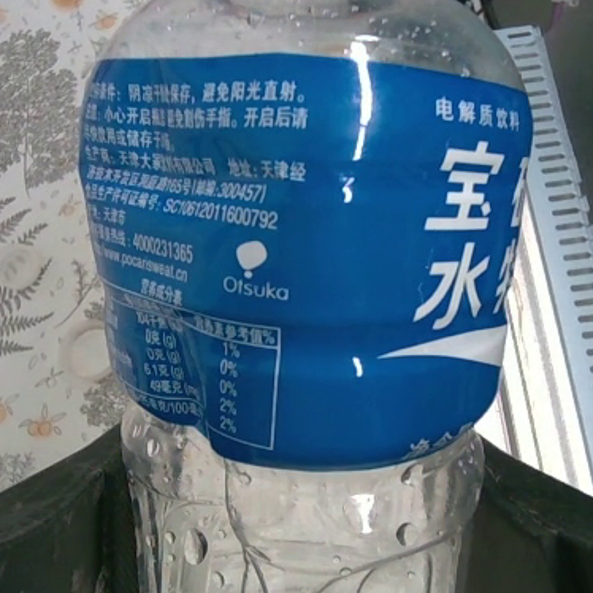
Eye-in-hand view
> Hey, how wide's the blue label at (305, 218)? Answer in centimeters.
about 5.4 cm
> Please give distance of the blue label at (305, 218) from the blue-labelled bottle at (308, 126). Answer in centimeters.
about 0.9 cm
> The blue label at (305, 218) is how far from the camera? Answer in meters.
about 0.064 m
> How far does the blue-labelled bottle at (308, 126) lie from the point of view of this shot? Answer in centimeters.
about 6.1 cm
